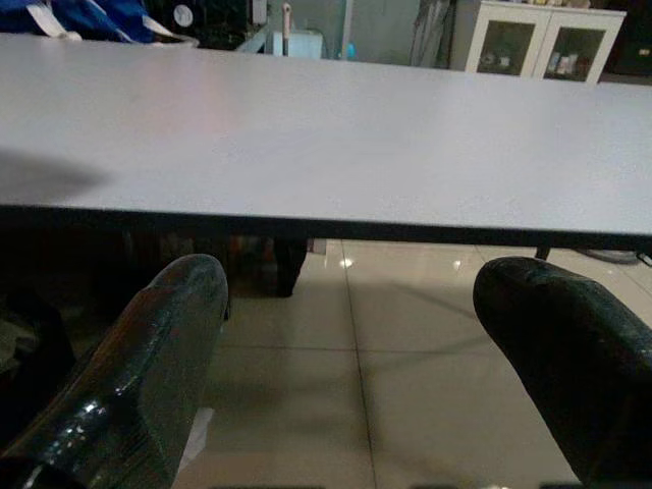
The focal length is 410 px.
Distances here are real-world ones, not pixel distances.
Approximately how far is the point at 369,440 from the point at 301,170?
0.723 metres

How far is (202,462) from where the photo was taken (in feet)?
2.598

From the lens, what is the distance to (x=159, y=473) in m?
0.066

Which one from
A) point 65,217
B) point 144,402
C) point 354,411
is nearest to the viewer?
point 144,402

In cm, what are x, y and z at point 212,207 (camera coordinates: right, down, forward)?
(-7.2, -2.4, 25.7)

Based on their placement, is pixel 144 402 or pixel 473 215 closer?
pixel 144 402

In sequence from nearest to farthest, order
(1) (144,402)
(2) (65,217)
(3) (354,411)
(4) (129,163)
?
(1) (144,402) → (2) (65,217) → (4) (129,163) → (3) (354,411)

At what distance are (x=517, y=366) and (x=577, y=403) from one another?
0.018 meters

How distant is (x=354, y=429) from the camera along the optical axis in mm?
880

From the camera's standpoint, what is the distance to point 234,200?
26.7cm

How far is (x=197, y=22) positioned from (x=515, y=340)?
1180 millimetres

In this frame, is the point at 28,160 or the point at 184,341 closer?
the point at 184,341

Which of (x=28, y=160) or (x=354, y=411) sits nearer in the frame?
(x=28, y=160)

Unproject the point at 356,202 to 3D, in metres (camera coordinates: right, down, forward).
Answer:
(0.020, -0.029, 0.281)

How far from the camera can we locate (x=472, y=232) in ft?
0.886

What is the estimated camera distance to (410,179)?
1.061 ft

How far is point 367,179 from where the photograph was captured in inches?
12.43

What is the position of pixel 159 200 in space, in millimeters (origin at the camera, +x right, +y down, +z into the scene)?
(-106, -29, 258)

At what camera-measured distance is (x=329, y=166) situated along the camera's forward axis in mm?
330

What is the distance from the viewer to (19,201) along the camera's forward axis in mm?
241

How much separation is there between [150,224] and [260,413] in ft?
2.457

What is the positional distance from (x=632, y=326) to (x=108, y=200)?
26.5cm

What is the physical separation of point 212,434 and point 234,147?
0.705m
